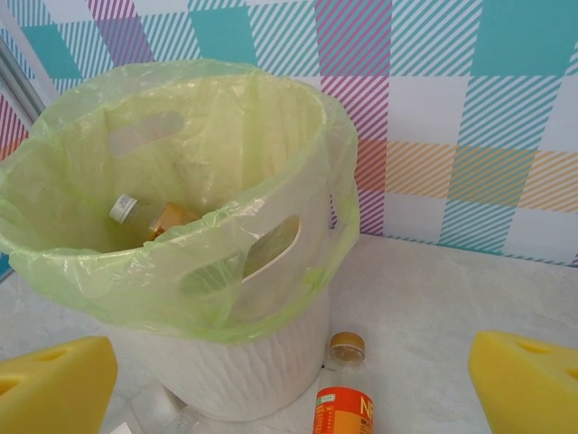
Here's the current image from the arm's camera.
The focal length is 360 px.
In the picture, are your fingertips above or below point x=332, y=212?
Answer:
The fingertips appear below point x=332, y=212 in the picture.
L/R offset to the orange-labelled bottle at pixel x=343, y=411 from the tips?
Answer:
Just about 54 millimeters right.
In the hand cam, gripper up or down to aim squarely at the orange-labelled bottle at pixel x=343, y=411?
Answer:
Move the hand down.
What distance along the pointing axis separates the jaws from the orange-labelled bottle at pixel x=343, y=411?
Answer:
151 millimeters more.
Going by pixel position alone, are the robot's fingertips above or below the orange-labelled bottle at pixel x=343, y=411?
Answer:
The robot's fingertips appear above the orange-labelled bottle at pixel x=343, y=411 in the photo.
